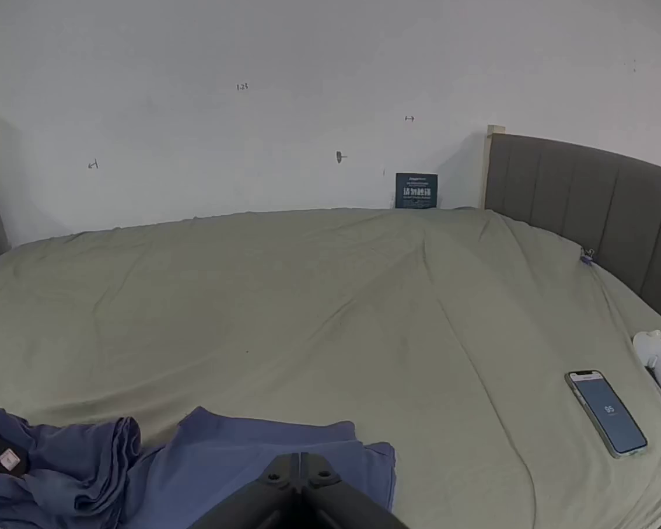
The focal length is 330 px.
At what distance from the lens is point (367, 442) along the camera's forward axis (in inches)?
11.54

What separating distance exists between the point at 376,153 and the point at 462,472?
1.169 meters

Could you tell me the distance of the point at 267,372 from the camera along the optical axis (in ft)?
1.258

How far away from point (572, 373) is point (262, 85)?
4.026 feet

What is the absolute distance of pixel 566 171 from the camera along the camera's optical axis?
30.04 inches

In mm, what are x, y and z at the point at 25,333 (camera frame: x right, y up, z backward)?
(-572, -105, -435)

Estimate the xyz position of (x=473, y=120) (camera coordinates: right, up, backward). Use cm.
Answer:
(58.6, 60.4, -122.3)

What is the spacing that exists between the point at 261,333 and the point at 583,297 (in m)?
0.615

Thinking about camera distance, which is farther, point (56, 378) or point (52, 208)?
point (52, 208)

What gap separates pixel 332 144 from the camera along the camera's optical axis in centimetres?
121.5

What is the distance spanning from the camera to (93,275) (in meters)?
0.668

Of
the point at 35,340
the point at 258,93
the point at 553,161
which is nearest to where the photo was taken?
the point at 35,340

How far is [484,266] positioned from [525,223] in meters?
0.401

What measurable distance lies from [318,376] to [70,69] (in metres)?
1.509

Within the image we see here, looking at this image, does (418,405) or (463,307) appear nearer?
(418,405)

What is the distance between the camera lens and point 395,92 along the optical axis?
116.0 cm

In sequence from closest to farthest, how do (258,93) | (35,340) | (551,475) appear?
(551,475) → (35,340) → (258,93)

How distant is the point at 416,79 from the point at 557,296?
38.44 inches

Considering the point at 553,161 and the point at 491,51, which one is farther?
the point at 491,51

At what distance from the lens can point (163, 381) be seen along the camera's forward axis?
13.97 inches

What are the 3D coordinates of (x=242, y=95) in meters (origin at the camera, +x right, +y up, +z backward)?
(-0.303, 0.633, -1.105)

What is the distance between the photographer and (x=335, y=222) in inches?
38.66

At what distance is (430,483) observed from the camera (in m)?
0.247
